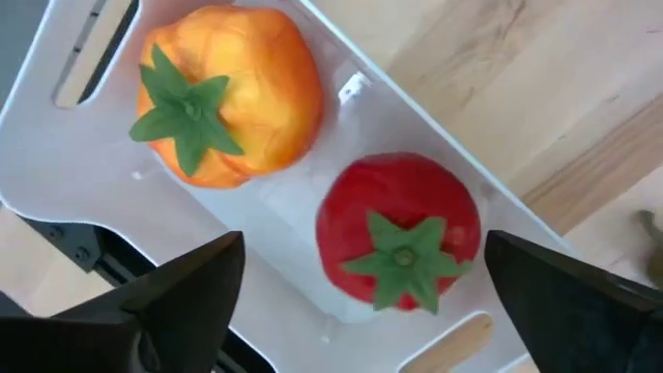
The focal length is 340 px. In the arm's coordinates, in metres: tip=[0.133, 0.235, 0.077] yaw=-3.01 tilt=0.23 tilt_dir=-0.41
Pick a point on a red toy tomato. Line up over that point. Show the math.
Red toy tomato: at (399, 226)
Going straight down, the gripper lands at: (370, 233)
Offset right in the picture ≈ 0.010 m
Offset up in the picture ≈ 0.003 m
Picture right, in the arm's axes = (cos(yaw), sin(yaw)) = (cos(-3.01), sin(-3.01)) = (-0.991, -0.131)
Picture up, in the arm's axes = (-sin(yaw), cos(yaw)) = (0.131, -0.991)
Move = offset right × picture right + offset up × picture up = 0.010 × (-0.991, -0.131) + 0.003 × (0.131, -0.991) = (-0.010, -0.004) m
Target = tip + move = (0.133, 0.235) + (-0.010, -0.004) = (0.123, 0.231) m
Length of the move = √((-0.010)² + (-0.004)²) = 0.011 m
Lined up to begin with (within 0.02 m)? 0.011 < 0.02, so yes
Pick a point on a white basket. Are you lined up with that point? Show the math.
White basket: at (81, 176)
Going straight down, the gripper lands at: (370, 233)
Offset right in the picture ≈ -0.135 m
Offset up in the picture ≈ 0.015 m
Picture right, in the arm's axes = (cos(yaw), sin(yaw)) = (cos(-3.01), sin(-3.01)) = (-0.991, -0.131)
Picture up, in the arm's axes = (-sin(yaw), cos(yaw)) = (0.131, -0.991)
Move = offset right × picture right + offset up × picture up = -0.135 × (-0.991, -0.131) + 0.015 × (0.131, -0.991) = (0.136, 0.003) m
Target = tip + move = (0.133, 0.235) + (0.136, 0.003) = (0.269, 0.238) m
Length of the move = √(0.136² + 0.003²) = 0.136 m
Lined up (within 0.02 m)? 0.136 ≥ 0.02, so no
